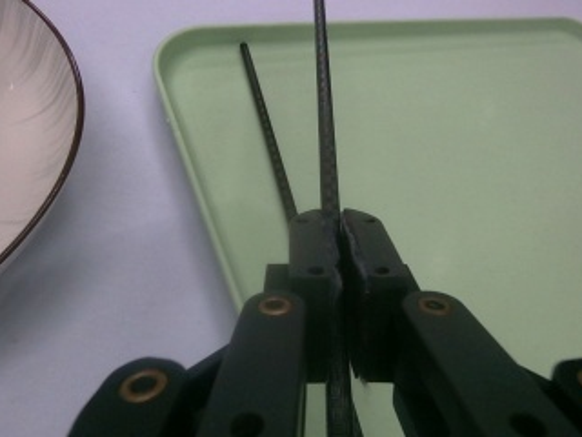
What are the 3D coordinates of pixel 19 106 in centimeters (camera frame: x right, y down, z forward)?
(-10.7, -4.4, 15.5)

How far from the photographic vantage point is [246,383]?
5.5 cm

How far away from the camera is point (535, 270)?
0.201 m

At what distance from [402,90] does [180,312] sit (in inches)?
7.30

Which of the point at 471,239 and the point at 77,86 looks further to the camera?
the point at 471,239

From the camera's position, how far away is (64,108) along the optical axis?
0.147 metres

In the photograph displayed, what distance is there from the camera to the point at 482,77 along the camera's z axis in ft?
0.898

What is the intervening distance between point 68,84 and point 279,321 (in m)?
0.133

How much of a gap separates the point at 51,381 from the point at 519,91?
1.042 feet

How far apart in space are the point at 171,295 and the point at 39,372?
0.047 meters

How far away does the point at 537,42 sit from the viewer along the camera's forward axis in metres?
0.322

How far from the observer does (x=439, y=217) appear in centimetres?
20.1

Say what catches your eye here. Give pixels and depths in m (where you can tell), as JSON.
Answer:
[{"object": "black chopstick", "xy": [324, 110]}, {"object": "green tray", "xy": [490, 164], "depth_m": 0.231}]

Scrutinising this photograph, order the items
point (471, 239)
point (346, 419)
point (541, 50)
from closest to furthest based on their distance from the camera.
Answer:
point (346, 419)
point (471, 239)
point (541, 50)

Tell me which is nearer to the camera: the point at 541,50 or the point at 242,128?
the point at 242,128

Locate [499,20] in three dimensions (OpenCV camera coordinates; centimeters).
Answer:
(16.2, -15.3, 30.3)

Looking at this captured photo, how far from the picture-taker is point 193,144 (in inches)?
7.14

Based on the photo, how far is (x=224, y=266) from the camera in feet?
0.484
